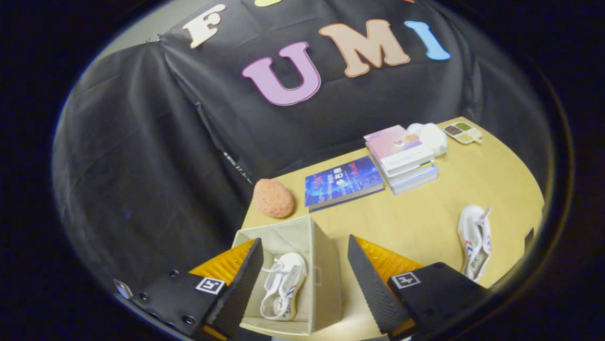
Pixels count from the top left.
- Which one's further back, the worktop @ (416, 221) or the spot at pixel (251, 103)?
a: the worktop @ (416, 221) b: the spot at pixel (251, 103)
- b
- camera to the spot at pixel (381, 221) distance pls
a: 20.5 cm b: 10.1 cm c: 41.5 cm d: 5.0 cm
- c
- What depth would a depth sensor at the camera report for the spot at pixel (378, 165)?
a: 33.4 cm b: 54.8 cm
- b
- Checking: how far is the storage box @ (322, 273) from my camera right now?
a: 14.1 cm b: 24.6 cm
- b
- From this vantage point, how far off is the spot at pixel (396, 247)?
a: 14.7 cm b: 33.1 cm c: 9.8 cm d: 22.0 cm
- b
